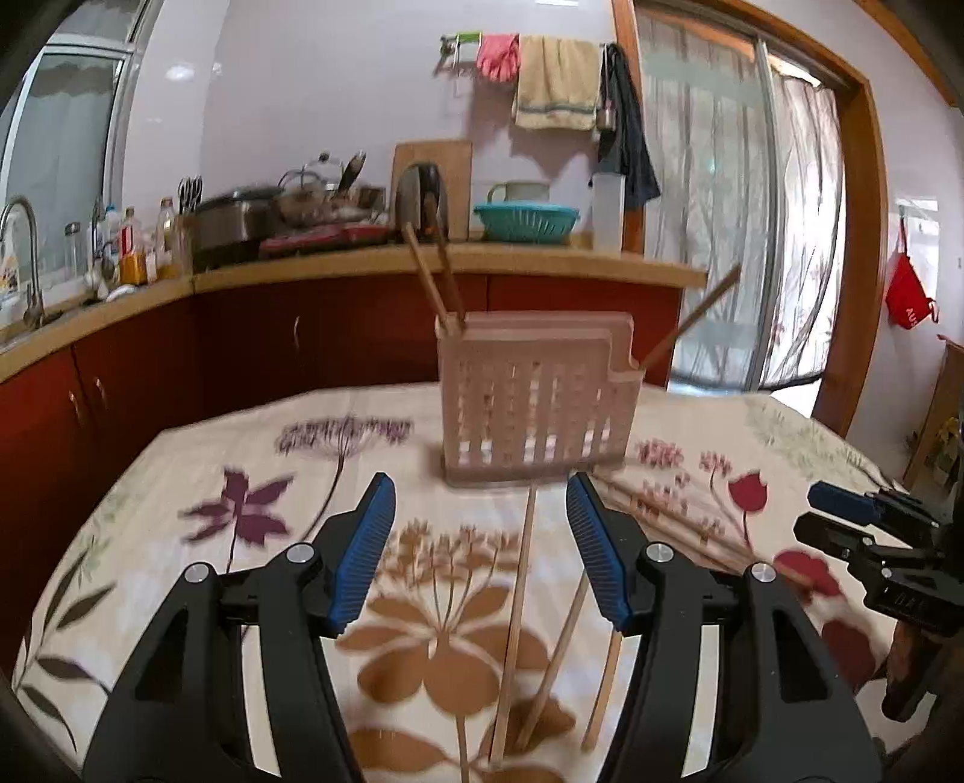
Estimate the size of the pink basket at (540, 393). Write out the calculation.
Physical size ≈ 14.9 cm
Opposite edges: (537, 312), (547, 477)
Size in pixels = √((547 - 537)² + (477 - 312)²) = 165 px
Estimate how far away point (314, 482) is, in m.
0.322
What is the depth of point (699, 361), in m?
1.382
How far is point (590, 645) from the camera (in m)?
0.179
